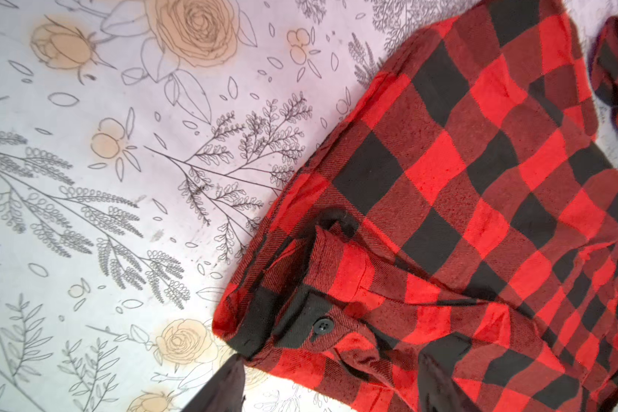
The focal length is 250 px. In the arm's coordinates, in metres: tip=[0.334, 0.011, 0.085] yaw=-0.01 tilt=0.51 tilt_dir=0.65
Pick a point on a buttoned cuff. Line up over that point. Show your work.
Buttoned cuff: at (322, 325)
Going straight down, the gripper lands at: (295, 308)
Offset right in the picture ≈ 0.016 m
Offset up in the picture ≈ -0.012 m
Picture right, in the arm's axes = (cos(yaw), sin(yaw)) = (cos(-0.01), sin(-0.01)) = (1.000, -0.010)
Picture up, in the arm's axes = (-sin(yaw), cos(yaw)) = (0.010, 1.000)
Move = offset right · picture right + offset up · picture up = 0.016 · (1.000, -0.010) + (-0.012) · (0.010, 1.000) = (0.016, -0.012) m
Goal = tip + move = (0.334, 0.011) + (0.016, -0.012) = (0.350, -0.001) m
Distance to move = √(0.016² + (-0.012)²) = 0.02000 m
Already lined up (within 0.02 m)? 0.02000 ≥ 0.02, so no
